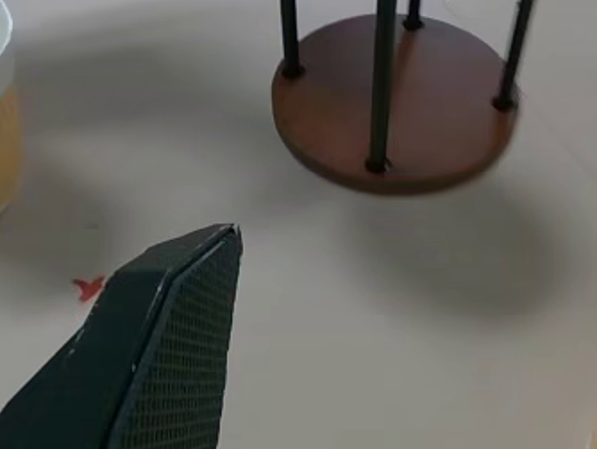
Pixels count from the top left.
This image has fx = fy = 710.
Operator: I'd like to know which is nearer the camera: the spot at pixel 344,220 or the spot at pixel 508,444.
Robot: The spot at pixel 508,444
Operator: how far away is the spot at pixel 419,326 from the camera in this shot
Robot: 31.7 cm
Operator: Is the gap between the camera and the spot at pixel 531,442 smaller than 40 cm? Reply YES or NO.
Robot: YES
